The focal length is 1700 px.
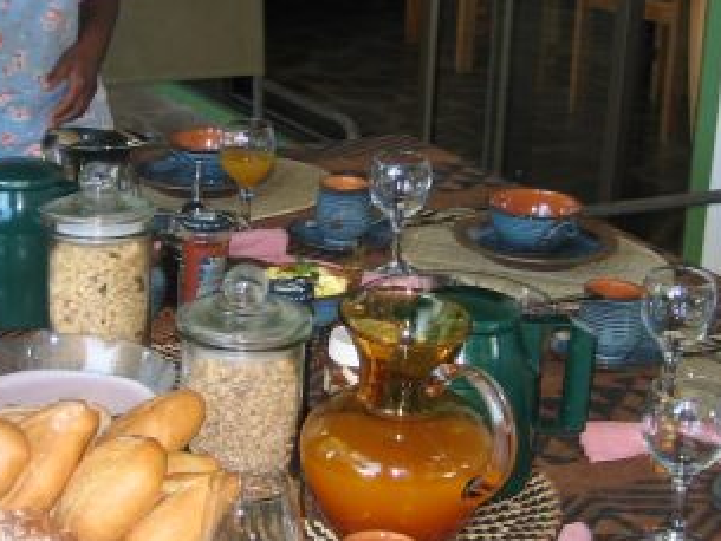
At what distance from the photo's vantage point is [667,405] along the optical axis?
1543 millimetres

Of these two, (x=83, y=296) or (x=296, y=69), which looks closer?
(x=83, y=296)

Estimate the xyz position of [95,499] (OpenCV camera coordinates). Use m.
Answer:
(-0.22, 0.19, 1.41)

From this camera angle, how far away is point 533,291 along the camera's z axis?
205cm

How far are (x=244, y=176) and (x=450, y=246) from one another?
11.8 inches

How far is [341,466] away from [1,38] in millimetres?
1528

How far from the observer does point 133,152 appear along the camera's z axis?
2.63 meters

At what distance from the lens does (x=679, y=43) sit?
13.4 ft

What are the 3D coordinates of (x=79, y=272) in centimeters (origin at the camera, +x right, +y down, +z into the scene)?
(-30, 0, 181)

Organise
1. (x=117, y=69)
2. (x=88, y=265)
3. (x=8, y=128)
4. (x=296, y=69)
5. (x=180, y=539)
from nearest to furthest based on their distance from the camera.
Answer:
1. (x=180, y=539)
2. (x=88, y=265)
3. (x=8, y=128)
4. (x=117, y=69)
5. (x=296, y=69)

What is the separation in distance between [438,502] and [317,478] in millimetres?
102

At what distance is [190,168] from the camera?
101 inches

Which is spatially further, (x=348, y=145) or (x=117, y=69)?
(x=117, y=69)

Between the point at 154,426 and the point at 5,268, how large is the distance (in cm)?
50

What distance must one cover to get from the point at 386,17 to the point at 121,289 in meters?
6.19

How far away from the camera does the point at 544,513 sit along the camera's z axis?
1581 mm

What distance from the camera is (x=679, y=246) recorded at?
4387mm

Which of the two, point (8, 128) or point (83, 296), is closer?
point (83, 296)

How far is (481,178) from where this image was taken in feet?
8.73

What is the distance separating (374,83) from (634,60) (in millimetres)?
2688

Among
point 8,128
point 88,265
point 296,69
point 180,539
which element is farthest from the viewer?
point 296,69

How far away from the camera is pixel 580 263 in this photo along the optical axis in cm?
224

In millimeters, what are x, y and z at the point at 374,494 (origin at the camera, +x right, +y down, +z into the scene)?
(11, 184, 1403)
